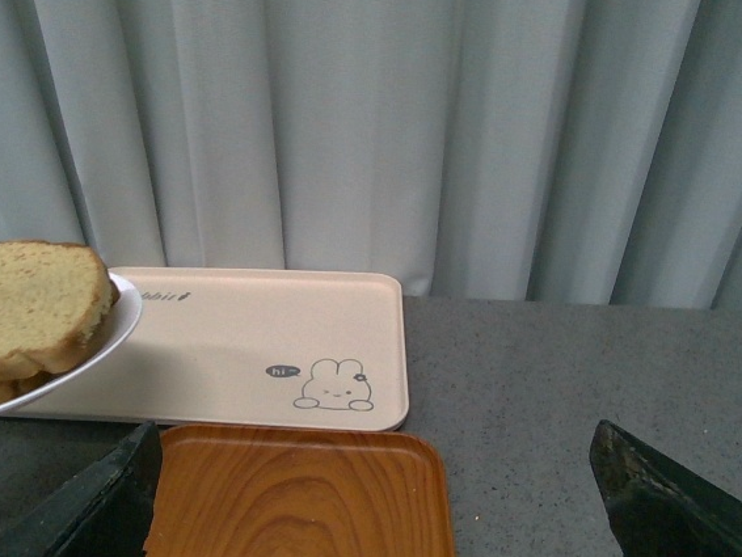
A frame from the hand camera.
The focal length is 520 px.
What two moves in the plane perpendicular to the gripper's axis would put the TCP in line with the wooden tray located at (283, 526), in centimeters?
4 cm to the left, 23 cm down
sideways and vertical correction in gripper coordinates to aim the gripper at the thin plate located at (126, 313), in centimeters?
15 cm to the left, 11 cm down
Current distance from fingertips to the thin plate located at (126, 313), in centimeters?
approximately 30 cm
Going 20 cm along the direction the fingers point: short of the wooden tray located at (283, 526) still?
no
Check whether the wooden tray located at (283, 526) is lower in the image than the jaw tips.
yes
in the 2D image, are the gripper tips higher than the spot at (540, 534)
yes
